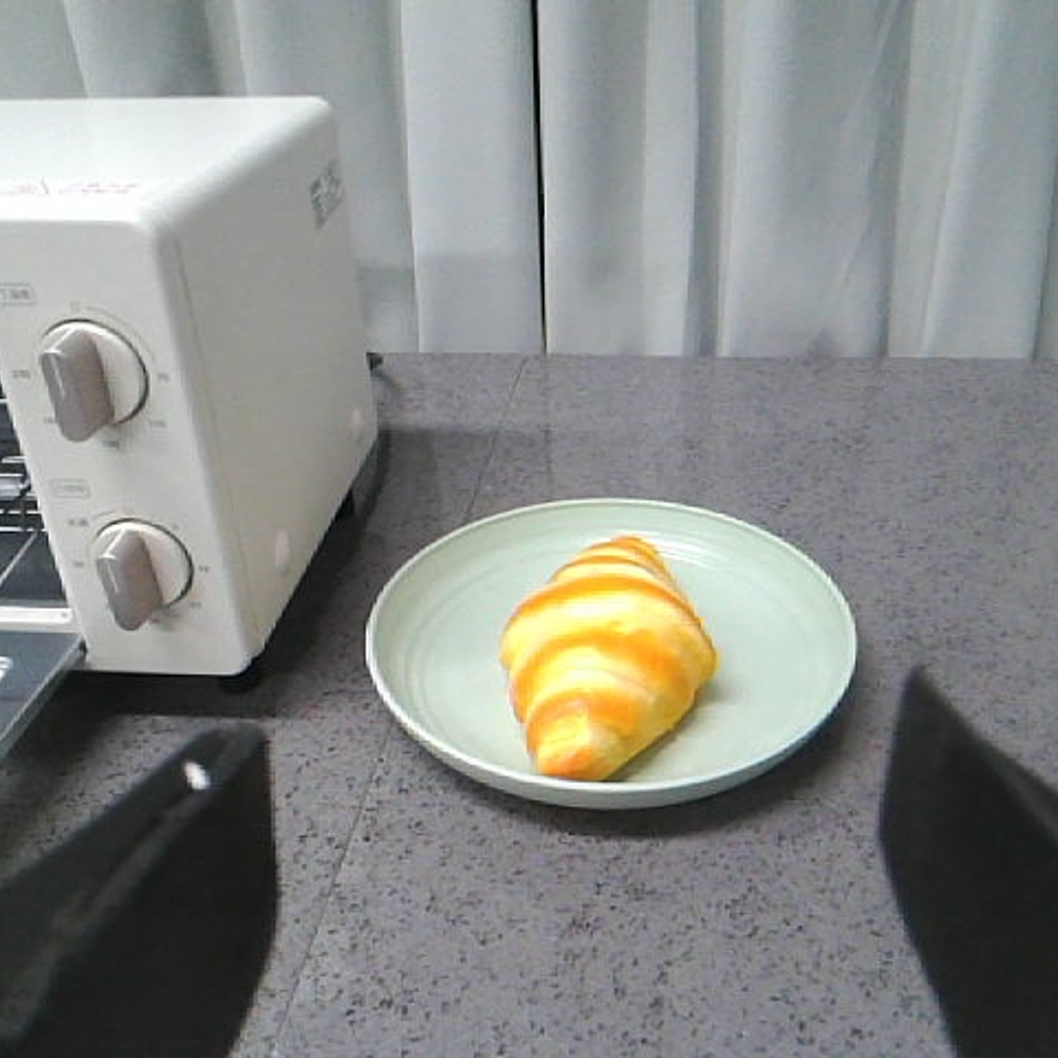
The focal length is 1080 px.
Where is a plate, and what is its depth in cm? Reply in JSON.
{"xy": [774, 616], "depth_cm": 46.4}
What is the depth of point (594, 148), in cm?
69.5
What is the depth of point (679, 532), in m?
0.512
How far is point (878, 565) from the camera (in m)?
0.519
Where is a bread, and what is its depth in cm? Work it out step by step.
Location: (605, 651)
Edge pixels: (520, 720), (684, 597)
Span in pixels = √((684 - 520)² + (720 - 597)²) = 205 px
Actual span ≈ 7.7 cm
Depth = focal length · actual span / span in pixels = 1080 · 7.7 / 205 = 40.6 cm
